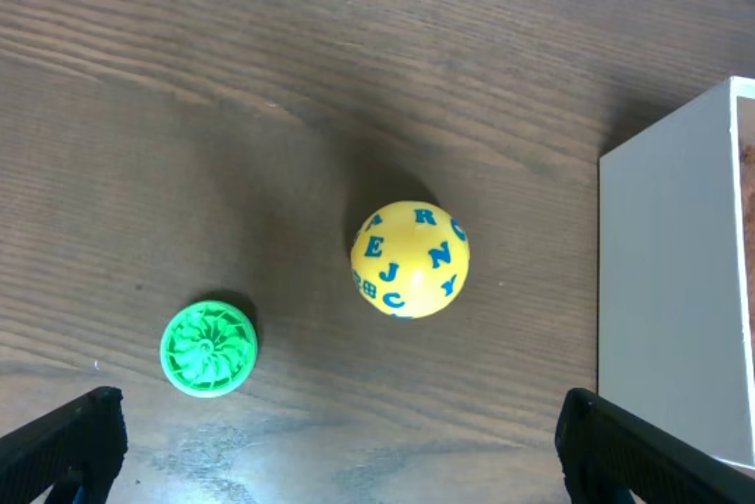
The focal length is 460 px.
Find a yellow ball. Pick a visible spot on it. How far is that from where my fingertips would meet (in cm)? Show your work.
Where the fingertips would meet: at (329, 414), depth ≈ 9.5 cm
Yellow ball: at (410, 254), depth ≈ 22.8 cm
Forward = object depth − fingertip depth = 22.8 − 9.5 = 13.3 cm
Right of the fingertips ≈ 3.9 cm
Down from the fingertips ≈ -3.3 cm
Straight-line distance = √(forward² + right² + down²) = √(13.3² + 3.9² + (-3.3)²) = 14.2 cm
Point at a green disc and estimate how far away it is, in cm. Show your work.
Pixel: (209, 343)
Edges: (161, 349), (256, 349)
Apparent size = 256 − 161 = 95 px
Physical size ≈ 5.1 cm
Depth = focal length × physical size / apparent size = 460 × 5.1 / 95 = 24.7 cm
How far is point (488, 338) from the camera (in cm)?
28.8
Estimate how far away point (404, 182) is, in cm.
30.5
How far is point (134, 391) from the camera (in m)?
0.262
